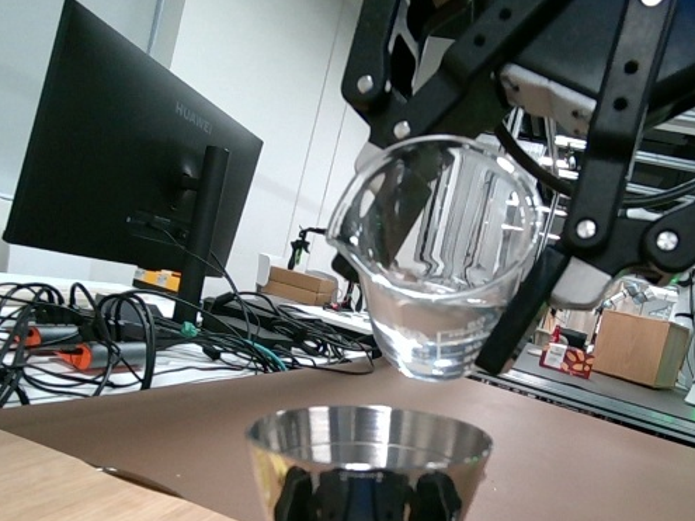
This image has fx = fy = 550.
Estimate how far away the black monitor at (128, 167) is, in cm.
87.7
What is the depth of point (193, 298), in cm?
93.7
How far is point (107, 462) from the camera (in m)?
0.393
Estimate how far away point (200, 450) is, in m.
0.464
